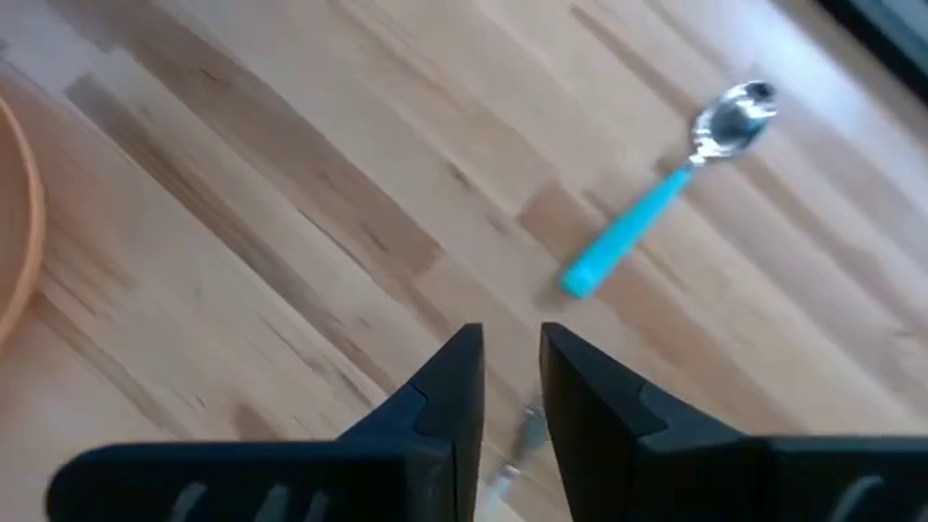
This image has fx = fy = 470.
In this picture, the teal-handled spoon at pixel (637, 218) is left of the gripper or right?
right

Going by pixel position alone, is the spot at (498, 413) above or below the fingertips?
below

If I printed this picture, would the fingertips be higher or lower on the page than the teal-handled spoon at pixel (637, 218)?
lower

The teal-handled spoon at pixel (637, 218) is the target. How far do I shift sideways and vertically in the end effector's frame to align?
right 9.8 cm, then down 2.5 cm

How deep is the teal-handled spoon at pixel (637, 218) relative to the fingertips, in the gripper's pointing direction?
about 20.3 cm

